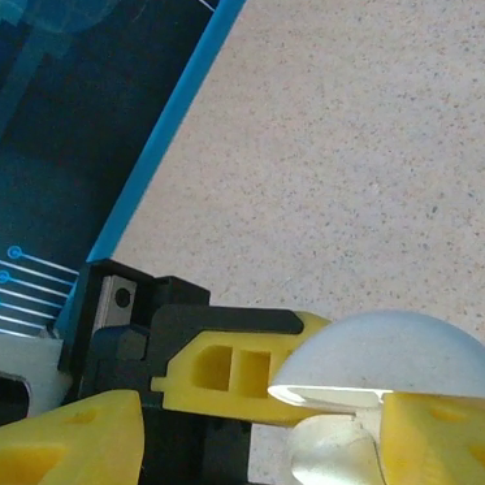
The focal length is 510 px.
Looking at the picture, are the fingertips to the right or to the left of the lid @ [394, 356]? left
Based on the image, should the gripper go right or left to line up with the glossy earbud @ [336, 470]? right
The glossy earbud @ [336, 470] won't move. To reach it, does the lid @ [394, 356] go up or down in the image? down
